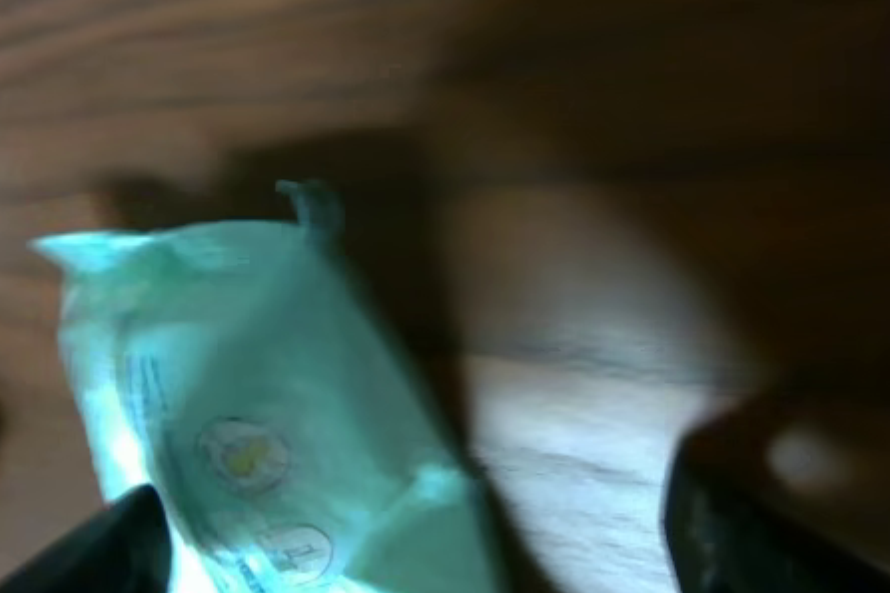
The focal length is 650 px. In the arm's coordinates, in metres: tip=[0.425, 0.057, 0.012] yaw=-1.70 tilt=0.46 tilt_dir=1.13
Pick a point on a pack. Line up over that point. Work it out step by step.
Pack: at (250, 434)
Spot straight below the gripper: (430, 493)
Gap right in the image ≈ -0.025 m
Gap up in the image ≈ 0.011 m
Image right, in the arm's axes = (cos(yaw), sin(yaw)) = (cos(-1.70), sin(-1.70)) = (-0.129, -0.992)
Image up, in the arm's axes = (-sin(yaw), cos(yaw)) = (0.992, -0.129)
Move = gap right × image right + gap up × image up = -0.025 × (-0.129, -0.992) + 0.011 × (0.992, -0.129) = (0.014, 0.023) m
New position = tip + move = (0.425, 0.057) + (0.014, 0.023) = (0.439, 0.080) m
Distance to move = √(0.014² + 0.023²) = 0.027 m
Lined up before the move (within 0.02 m)? 0.027 ≥ 0.02, so no
